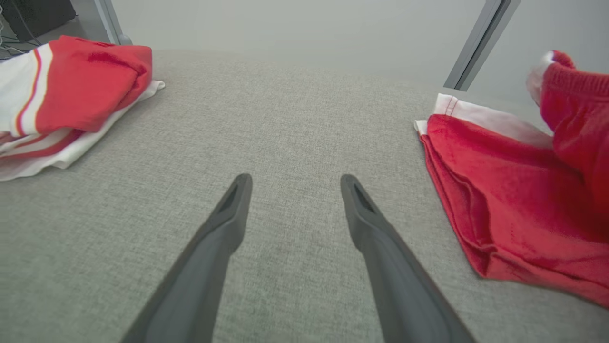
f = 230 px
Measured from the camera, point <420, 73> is 58.1 cm away.
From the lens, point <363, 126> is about 22.3 cm away.
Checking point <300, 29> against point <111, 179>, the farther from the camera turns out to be point <300, 29>.
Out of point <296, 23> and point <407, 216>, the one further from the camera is point <296, 23>.
